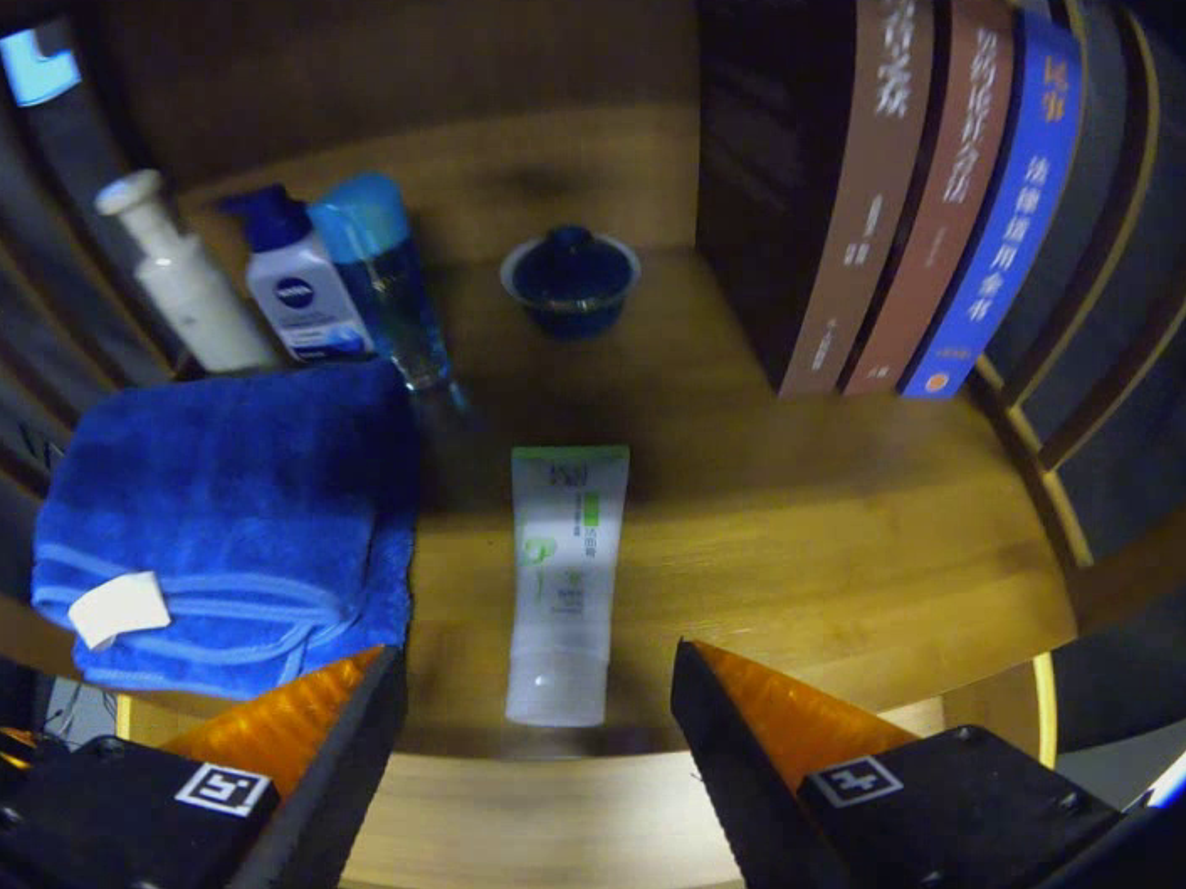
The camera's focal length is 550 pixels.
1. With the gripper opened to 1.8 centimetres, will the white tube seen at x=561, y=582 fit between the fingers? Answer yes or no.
No.
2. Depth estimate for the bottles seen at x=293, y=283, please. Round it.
26 centimetres.
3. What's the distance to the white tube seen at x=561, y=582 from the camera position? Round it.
22 centimetres.
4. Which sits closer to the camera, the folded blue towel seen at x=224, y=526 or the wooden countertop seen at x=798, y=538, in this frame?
The folded blue towel.
